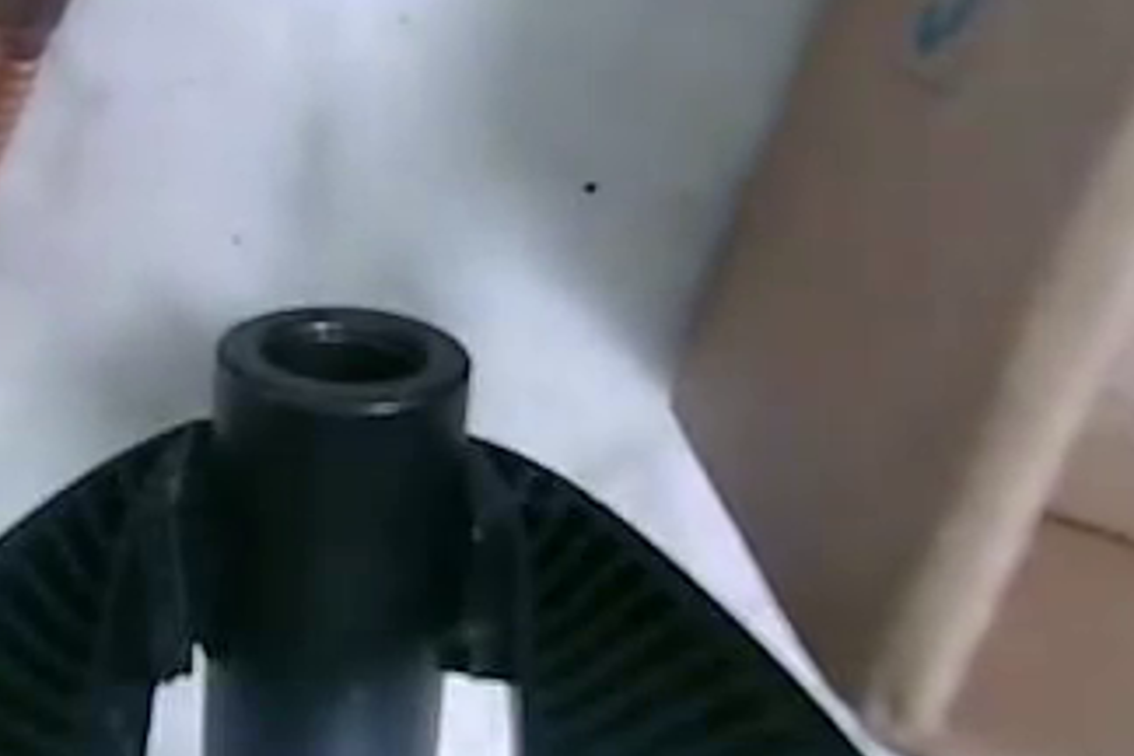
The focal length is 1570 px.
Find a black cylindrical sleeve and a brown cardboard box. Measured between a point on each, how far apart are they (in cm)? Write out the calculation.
Black cylindrical sleeve: at (327, 628), depth ≈ 12.0 cm
Brown cardboard box: at (1072, 29), depth ≈ 9.0 cm
Difference in the image plane ≈ 6.0 cm
Depth difference = 12.0 − 9.0 = 3.0 cm
Total distance = √(difference in the image plane² + depth difference²) = √(6.0² + 3.0²) = 6.7 cm
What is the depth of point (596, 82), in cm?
13.0
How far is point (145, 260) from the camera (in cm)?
13.4
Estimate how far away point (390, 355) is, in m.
0.130
